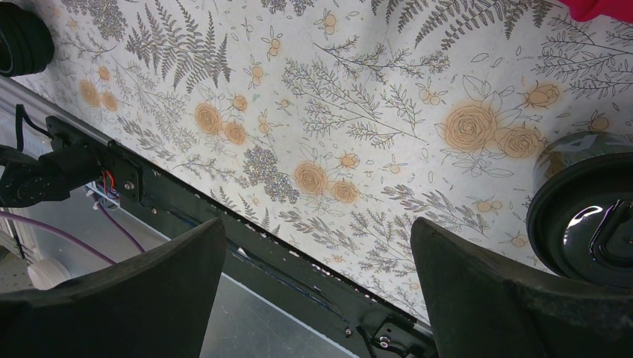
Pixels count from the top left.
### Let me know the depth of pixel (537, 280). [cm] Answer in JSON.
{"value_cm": 7.3}

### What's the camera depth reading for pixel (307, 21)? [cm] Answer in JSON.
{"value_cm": 29.3}

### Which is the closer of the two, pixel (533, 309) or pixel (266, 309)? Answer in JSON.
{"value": "pixel (533, 309)"}

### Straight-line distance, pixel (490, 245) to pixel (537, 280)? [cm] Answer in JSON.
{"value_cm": 27.3}

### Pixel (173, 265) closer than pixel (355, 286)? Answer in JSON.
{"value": true}

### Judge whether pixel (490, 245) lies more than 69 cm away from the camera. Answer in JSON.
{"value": false}

